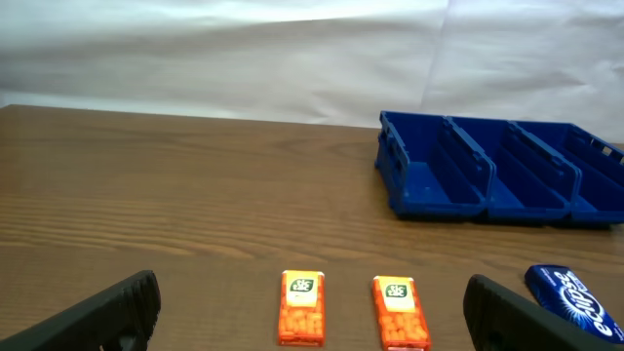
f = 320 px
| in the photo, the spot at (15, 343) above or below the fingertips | Below |
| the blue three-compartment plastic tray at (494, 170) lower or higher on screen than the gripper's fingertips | Higher |
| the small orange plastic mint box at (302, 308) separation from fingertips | 0.178 meters |
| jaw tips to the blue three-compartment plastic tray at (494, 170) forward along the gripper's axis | 0.257 meters |
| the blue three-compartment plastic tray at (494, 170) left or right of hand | Right |
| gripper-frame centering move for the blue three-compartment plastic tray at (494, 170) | Right 0.194 meters; down 0.075 meters |
